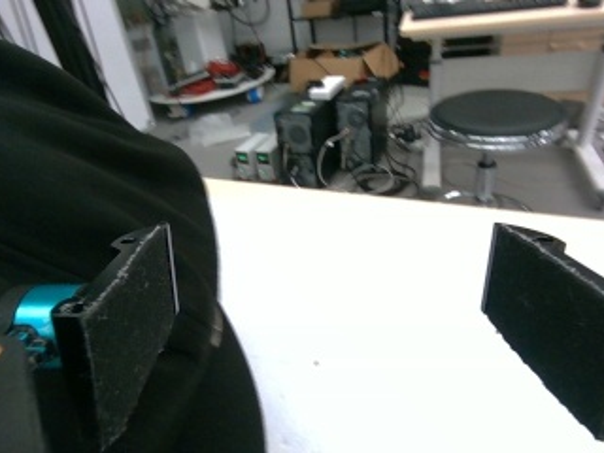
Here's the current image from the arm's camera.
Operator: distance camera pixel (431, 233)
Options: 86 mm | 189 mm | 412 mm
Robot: 412 mm
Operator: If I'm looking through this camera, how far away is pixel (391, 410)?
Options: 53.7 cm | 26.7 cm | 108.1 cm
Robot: 26.7 cm
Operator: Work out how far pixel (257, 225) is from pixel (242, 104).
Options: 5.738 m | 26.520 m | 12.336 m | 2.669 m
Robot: 2.669 m
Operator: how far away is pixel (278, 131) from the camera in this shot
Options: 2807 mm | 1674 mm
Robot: 1674 mm
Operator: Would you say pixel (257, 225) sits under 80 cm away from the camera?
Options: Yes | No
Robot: Yes
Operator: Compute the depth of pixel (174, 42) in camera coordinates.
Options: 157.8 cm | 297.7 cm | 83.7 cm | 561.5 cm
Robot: 297.7 cm
